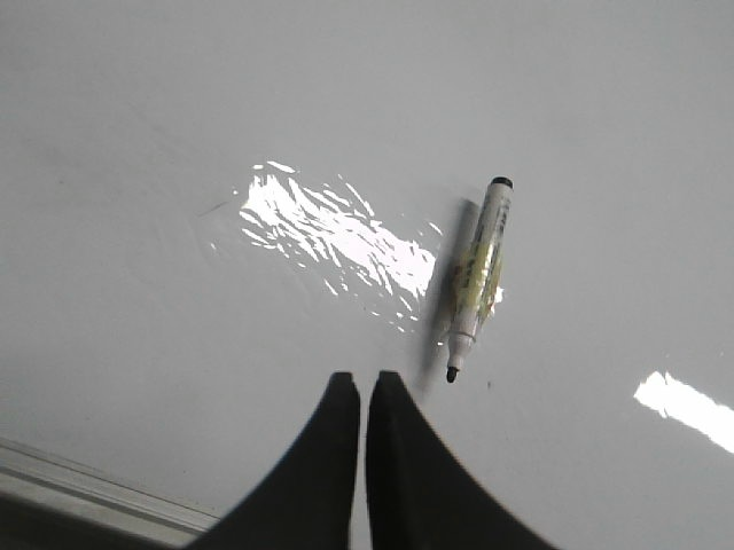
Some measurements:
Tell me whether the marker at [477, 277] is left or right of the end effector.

Looks like right.

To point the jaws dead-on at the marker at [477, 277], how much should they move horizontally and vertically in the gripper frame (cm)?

Go 6.4 centimeters to the right and 5.1 centimeters down.

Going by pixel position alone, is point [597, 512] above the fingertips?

No.

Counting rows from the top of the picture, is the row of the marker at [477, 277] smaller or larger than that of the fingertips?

The row number is smaller for the marker at [477, 277].

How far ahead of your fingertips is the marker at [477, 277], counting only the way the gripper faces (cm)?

18.9 centimeters ahead.

